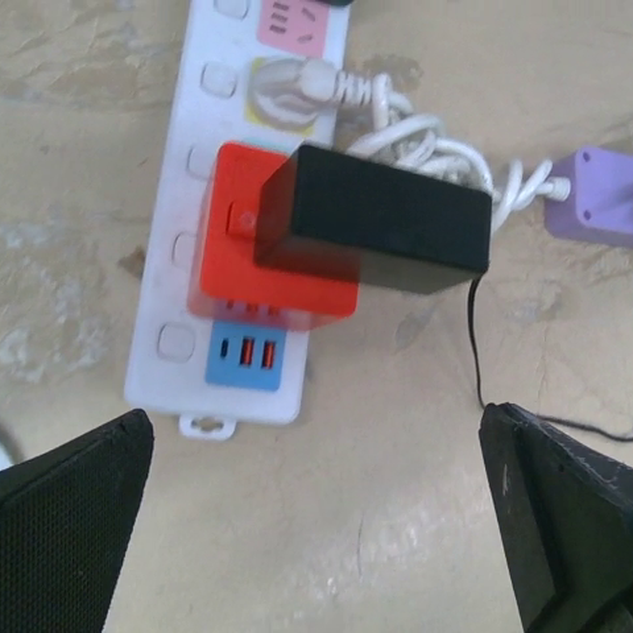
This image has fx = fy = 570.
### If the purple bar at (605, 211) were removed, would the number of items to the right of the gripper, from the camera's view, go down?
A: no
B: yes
B

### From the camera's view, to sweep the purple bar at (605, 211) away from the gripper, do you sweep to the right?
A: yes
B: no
A

